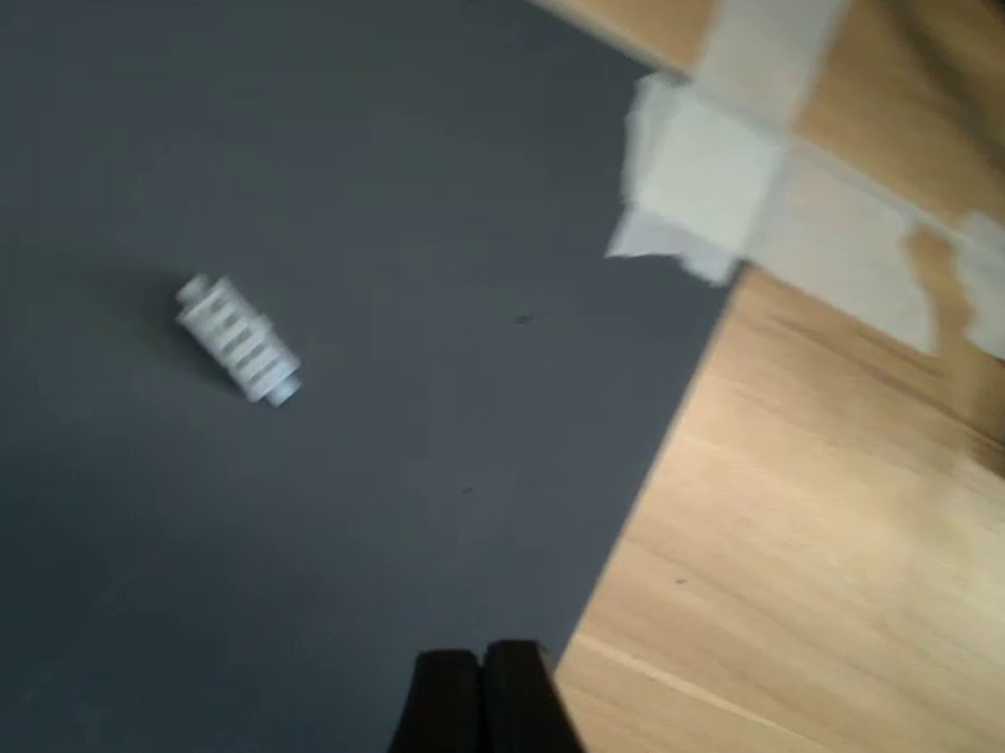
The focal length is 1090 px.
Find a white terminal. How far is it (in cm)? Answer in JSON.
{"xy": [223, 322], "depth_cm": 23.0}
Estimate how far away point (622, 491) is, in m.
0.270
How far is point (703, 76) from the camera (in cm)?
26.3
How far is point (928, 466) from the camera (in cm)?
28.9
